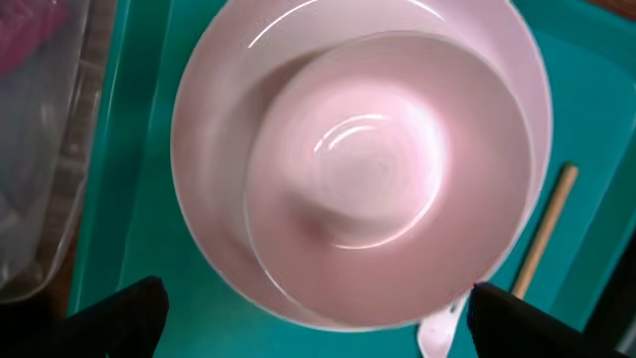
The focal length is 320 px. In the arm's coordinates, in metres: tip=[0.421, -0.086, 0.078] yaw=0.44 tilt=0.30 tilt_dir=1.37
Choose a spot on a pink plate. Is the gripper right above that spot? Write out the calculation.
Pink plate: at (214, 149)
Where the gripper would land: (292, 218)
Offset right in the image ≈ -0.036 m
Offset up in the image ≈ 0.034 m
Image right, in the arm's axes = (cos(yaw), sin(yaw)) = (cos(0.44), sin(0.44)) = (0.905, 0.426)
Image up, in the arm's axes = (-sin(yaw), cos(yaw)) = (-0.426, 0.905)
Move = offset right * image right + offset up * image up = -0.036 * (0.905, 0.426) + 0.034 * (-0.426, 0.905) = (-0.047, 0.015) m
Target = tip + move = (0.421, -0.086) + (-0.047, 0.015) = (0.374, -0.071) m
Distance to move = sqrt((-0.047)^2 + 0.015^2) = 0.049 m
Lined up (within 0.02 m)? 0.049 >= 0.02, so no
